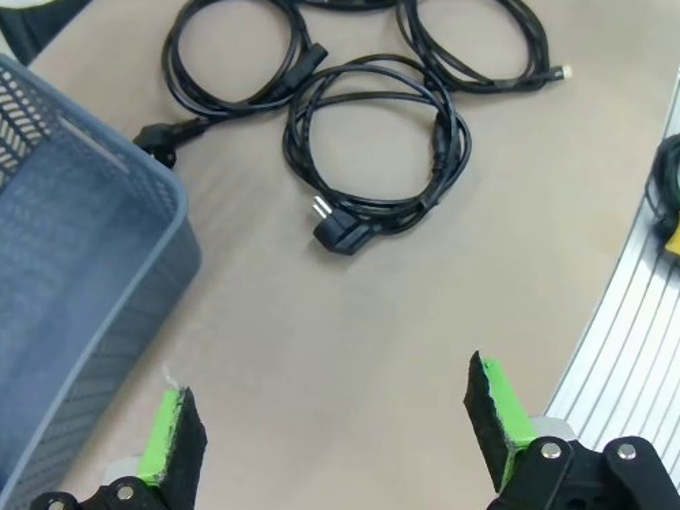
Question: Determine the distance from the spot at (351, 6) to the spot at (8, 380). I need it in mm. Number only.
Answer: 474

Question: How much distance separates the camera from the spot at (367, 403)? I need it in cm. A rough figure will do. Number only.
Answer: 38

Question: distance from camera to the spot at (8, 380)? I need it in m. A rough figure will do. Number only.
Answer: 0.35

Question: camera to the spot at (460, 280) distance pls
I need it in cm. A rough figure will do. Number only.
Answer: 41

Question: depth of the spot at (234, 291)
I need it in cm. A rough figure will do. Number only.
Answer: 39

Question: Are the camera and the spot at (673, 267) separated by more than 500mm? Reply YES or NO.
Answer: YES

